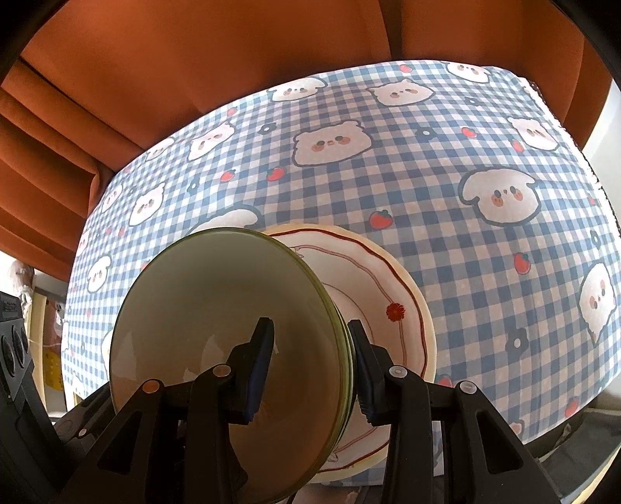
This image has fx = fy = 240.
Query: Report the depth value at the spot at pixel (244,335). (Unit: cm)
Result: About 12.4 cm.
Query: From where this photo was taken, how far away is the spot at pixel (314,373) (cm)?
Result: Around 10.2 cm.
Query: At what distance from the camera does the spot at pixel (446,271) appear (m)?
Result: It's about 0.188 m away.
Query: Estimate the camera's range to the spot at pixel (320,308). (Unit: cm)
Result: Roughly 8.0 cm.
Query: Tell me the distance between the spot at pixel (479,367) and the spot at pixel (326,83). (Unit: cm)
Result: Roughly 46.5 cm in a straight line.
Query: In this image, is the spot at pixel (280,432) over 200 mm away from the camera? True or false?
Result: False.
